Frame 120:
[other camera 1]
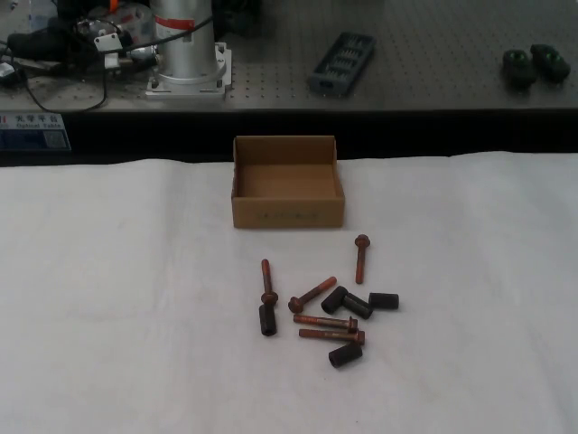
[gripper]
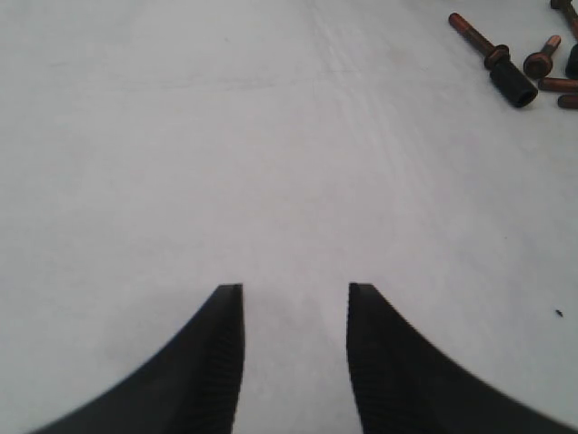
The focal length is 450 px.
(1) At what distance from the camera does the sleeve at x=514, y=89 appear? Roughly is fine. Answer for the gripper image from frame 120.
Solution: Around 31 cm
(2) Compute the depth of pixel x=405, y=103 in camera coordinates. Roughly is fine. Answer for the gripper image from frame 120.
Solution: Around 30 cm
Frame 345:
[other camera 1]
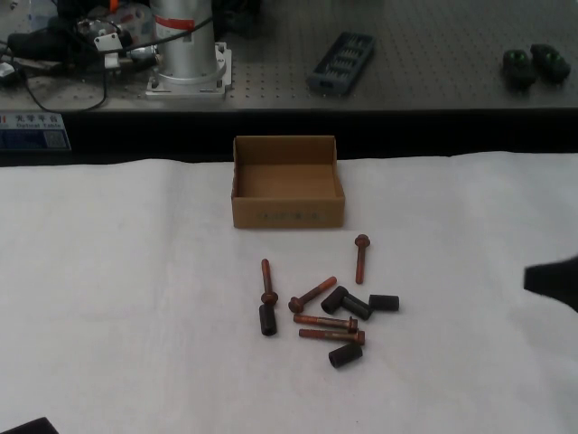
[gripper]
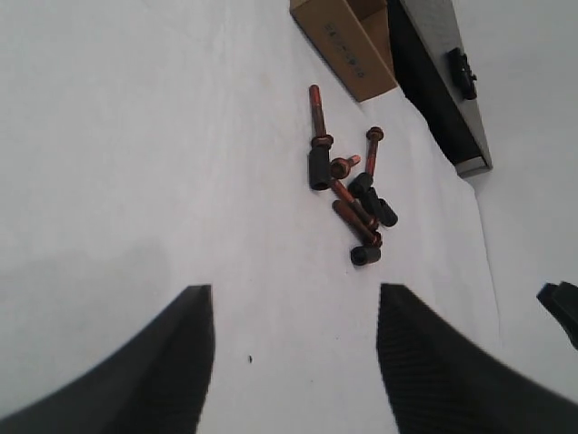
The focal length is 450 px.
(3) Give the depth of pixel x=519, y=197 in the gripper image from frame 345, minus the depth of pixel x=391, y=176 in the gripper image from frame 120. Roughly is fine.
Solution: 64 cm
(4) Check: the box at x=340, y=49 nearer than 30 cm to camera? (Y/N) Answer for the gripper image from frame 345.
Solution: N
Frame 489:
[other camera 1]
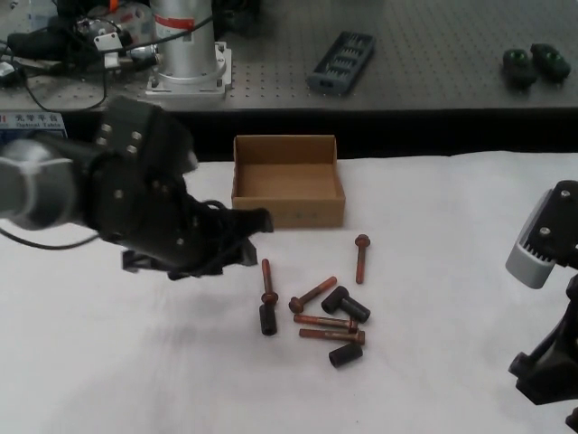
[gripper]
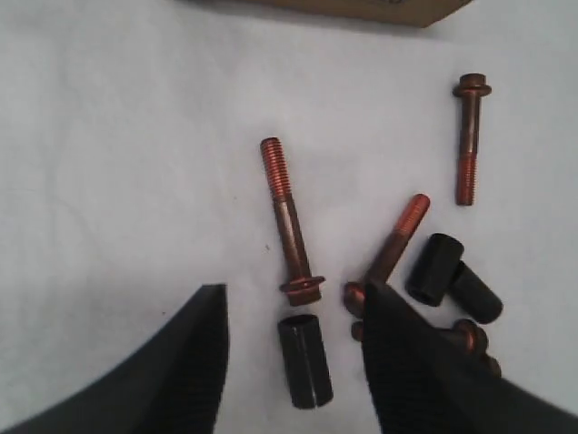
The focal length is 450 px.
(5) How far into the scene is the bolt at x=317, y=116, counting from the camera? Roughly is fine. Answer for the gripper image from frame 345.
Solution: Around 40 cm
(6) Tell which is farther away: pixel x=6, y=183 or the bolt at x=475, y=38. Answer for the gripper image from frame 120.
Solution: The bolt at x=475, y=38
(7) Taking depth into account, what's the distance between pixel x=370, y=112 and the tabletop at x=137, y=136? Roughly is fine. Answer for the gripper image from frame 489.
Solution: Around 11 cm
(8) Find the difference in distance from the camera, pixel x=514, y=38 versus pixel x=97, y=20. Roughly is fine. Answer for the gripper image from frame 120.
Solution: Around 6 cm
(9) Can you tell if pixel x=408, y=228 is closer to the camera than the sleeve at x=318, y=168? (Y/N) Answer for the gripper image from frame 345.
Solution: N
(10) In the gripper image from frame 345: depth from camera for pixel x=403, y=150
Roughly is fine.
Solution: Around 63 cm
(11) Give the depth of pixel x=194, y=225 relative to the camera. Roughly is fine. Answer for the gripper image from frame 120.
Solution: Around 23 cm
